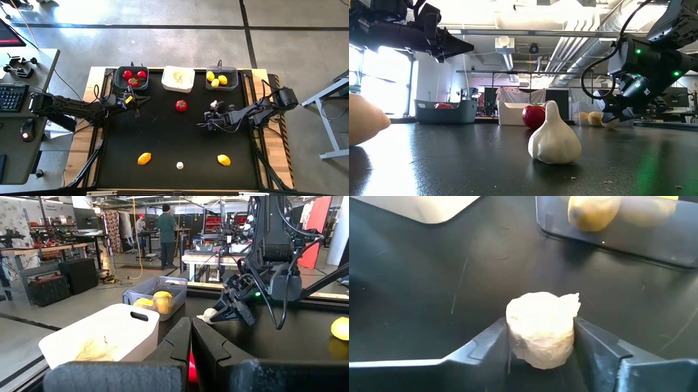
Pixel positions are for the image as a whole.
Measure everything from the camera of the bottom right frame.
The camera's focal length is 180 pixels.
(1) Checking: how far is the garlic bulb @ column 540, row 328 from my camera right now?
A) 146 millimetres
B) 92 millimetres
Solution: B)
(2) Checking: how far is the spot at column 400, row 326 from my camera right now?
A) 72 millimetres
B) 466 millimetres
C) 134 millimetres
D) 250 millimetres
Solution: C)
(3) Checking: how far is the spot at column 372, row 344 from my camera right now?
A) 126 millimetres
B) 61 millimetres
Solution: A)
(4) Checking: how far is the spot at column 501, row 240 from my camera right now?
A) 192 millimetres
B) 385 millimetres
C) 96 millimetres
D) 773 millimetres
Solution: A)
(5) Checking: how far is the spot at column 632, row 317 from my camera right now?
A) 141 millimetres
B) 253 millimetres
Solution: A)
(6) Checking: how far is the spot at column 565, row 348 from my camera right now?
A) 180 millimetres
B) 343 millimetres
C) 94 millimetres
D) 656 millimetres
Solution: C)
